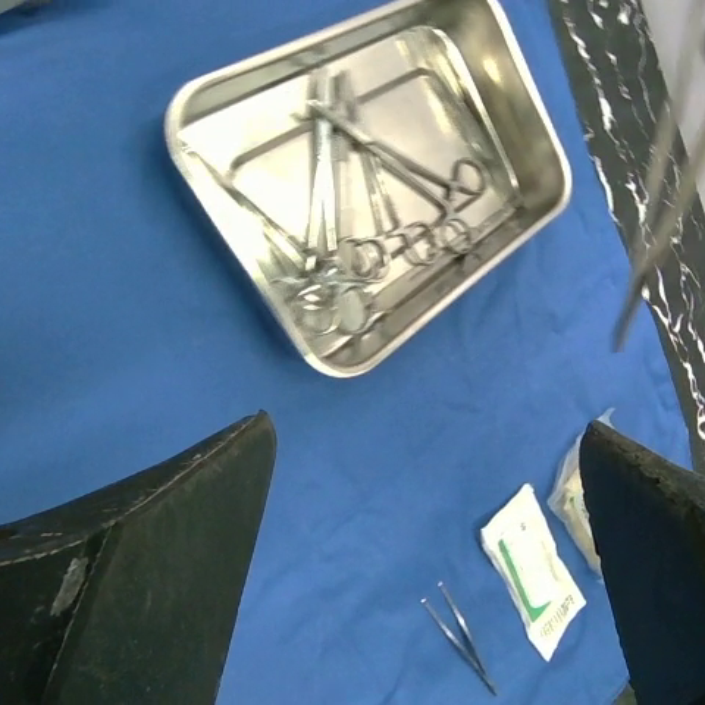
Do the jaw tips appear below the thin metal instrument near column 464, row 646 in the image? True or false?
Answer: False.
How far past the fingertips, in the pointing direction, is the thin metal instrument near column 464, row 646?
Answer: Close to 0.019 meters.
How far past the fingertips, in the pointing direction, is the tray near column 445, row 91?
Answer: Close to 0.311 meters.
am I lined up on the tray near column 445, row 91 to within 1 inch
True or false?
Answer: false
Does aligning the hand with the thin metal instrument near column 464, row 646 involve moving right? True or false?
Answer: true
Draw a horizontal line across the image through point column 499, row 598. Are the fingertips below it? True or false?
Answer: False.
